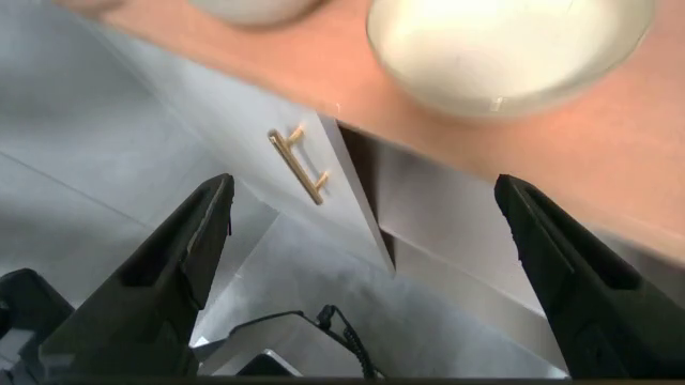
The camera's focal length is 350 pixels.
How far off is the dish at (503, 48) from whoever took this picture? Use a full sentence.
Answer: The image puts the dish at (503, 48) at a depth of 8.1 inches.
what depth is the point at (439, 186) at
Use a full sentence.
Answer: The point at (439, 186) sits 22.4 inches from the camera.
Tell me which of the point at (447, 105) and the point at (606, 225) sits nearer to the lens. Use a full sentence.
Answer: In this photo, of the point at (447, 105) and the point at (606, 225), the one closer to the camera is the point at (606, 225).
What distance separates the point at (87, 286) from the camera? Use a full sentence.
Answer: The point at (87, 286) is at a depth of 26.5 inches.
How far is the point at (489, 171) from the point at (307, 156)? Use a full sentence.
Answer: The 3D distance between the point at (489, 171) and the point at (307, 156) comes to 8.7 inches.
